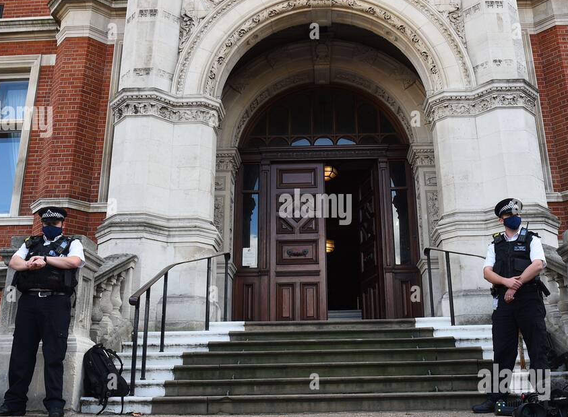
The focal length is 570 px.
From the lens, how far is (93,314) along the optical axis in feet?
23.5

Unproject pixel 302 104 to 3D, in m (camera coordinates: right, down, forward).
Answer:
(0.42, -2.27, 12.54)

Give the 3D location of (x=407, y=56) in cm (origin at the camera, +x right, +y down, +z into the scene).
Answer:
(223, -272, 1030)

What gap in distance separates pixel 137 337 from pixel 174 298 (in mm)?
1472

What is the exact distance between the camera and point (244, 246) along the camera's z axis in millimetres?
11654

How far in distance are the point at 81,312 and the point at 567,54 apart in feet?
32.5

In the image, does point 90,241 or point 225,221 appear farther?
point 225,221

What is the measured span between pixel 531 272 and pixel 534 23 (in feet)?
27.1

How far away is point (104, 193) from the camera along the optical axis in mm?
10978

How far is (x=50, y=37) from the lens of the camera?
492 inches

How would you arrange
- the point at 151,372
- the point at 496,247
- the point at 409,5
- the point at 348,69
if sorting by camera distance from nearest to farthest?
the point at 496,247, the point at 151,372, the point at 409,5, the point at 348,69

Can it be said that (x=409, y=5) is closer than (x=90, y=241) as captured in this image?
No

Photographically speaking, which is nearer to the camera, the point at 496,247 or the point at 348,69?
the point at 496,247

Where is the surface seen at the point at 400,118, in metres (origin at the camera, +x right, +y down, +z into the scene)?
(2.44, -1.87, 11.86)

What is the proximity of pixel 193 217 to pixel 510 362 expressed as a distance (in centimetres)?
537

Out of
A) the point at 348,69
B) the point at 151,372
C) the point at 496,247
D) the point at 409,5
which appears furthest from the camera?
the point at 348,69

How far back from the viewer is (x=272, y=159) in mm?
11994

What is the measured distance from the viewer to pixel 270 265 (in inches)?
445

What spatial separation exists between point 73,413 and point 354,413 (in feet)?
9.28

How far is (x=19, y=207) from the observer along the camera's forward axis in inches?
443

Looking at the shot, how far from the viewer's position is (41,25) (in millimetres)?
12454

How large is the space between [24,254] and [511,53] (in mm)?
7929

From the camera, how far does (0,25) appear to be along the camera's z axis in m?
12.5
